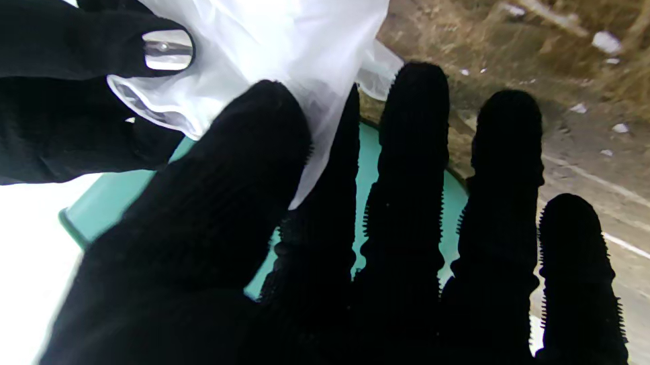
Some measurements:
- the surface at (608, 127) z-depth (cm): 10
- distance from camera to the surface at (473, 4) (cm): 10
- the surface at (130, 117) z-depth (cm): 17
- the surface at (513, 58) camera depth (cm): 11
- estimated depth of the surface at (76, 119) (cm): 16
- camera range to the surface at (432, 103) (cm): 10
